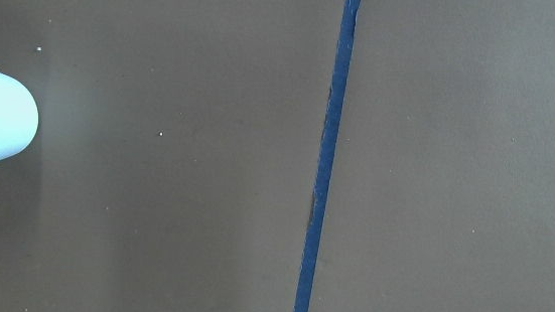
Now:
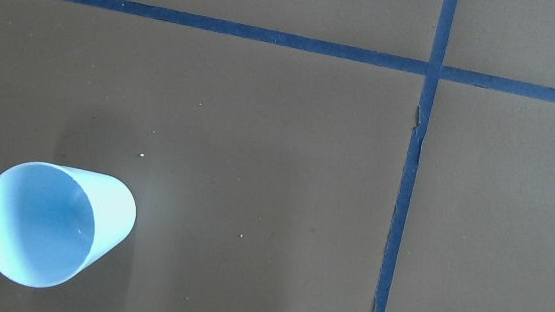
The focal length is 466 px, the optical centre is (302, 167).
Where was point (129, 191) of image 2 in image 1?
[28, 92]
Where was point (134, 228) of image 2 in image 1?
[38, 135]
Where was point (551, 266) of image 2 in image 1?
[504, 143]
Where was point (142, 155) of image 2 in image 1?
[39, 49]
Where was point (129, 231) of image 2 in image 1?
[32, 138]
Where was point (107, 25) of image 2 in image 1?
out of view
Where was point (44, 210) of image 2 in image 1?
out of view
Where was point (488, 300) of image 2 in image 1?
[437, 185]
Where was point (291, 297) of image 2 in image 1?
[222, 198]
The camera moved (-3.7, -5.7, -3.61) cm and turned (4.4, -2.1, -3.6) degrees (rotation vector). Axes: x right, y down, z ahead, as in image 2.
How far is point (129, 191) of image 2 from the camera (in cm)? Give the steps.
Same point in image 1: (28, 92)
Lens distortion: small
Without the rotation = (28, 92) rotated by (-4.4, 2.1, 3.6) degrees = (57, 114)
Shift in y = 114 − 191 = -77 px
Pixels from centre = 114 − 167 = -53 px
Depth = (focal length × move down − pixels from centre × move ahead) ÷ shift = (466 × (-5.7) − (-53) × (-3.61)) ÷ (-77) = (-2656.2 − 191.33) ÷ (-77) = -2847.53 ÷ (-77) = 37.0 cm
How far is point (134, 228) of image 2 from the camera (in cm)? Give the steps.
Same point in image 1: (38, 135)
Lens distortion: small
Without the rotation = (38, 135) rotated by (-4.4, 2.1, 3.6) degrees = (62, 155)
Shift in y = 155 − 228 = -73 px
Pixels from centre = 155 − 167 = -12 px
Depth = (focal length × move down − pixels from centre × move ahead) ÷ shift = (466 × (-5.7) − (-12) × (-3.61)) ÷ (-73) = (-2656.2 − 43.32) ÷ (-73) = -2699.52 ÷ (-73) = 37.0 cm
